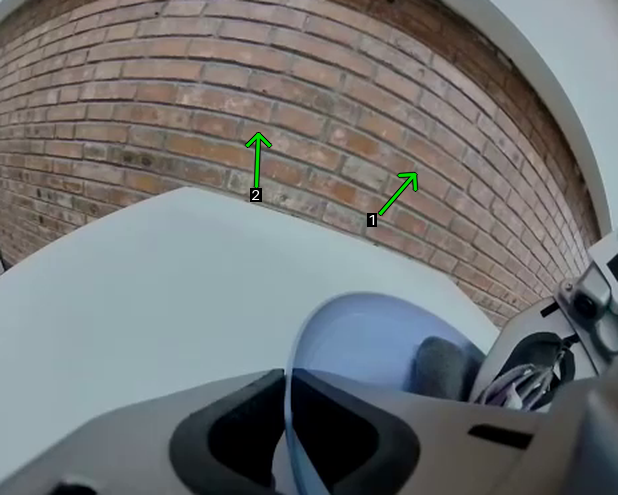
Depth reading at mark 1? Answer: Around 488 millimetres
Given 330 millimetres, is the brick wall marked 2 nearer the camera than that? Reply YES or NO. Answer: NO
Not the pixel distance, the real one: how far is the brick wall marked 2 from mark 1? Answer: Around 393 millimetres
